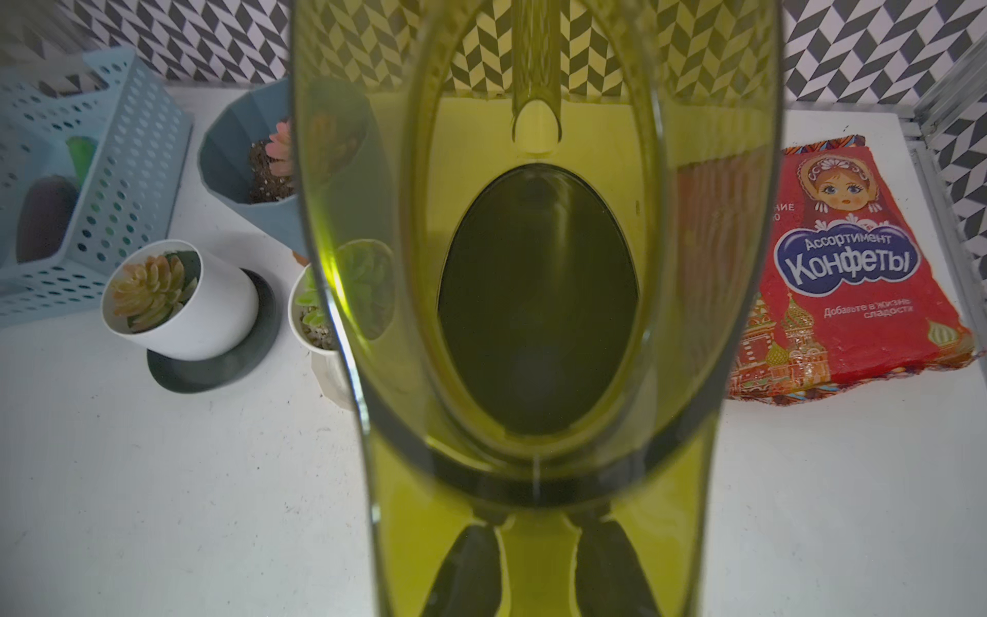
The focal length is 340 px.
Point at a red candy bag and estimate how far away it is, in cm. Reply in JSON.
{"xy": [855, 318], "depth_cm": 29.5}
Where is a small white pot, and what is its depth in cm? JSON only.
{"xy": [214, 320], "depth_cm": 32.7}
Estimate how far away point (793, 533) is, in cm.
27.9
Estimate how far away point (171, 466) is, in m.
0.323
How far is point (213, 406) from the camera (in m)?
0.342
